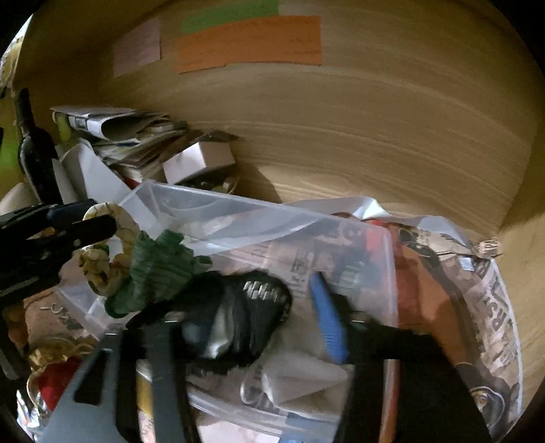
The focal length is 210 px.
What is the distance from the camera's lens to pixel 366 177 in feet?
0.777

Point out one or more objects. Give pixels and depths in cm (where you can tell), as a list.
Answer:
- scarf (102, 259): 13.5 cm
- black beaded pouch (252, 320)

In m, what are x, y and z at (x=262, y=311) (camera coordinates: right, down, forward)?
(-0.003, 0.045, 0.105)

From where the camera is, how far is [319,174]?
0.856 feet

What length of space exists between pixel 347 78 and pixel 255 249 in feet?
0.714

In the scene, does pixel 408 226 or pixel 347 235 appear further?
pixel 408 226

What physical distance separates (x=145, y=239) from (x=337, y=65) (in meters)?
0.244

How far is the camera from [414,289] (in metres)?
0.186

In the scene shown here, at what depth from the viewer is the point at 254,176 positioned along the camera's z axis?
0.301 meters

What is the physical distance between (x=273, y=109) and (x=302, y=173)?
0.302ft

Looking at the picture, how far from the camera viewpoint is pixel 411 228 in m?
0.247

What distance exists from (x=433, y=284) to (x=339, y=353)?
21.4 cm

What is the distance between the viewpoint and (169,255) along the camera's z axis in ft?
0.480

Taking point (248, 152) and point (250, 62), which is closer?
point (250, 62)

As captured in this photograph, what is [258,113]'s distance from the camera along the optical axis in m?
0.237

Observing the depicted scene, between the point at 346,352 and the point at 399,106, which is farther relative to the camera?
the point at 399,106

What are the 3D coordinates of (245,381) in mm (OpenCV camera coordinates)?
(-17, 122, 132)

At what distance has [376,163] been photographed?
219 mm
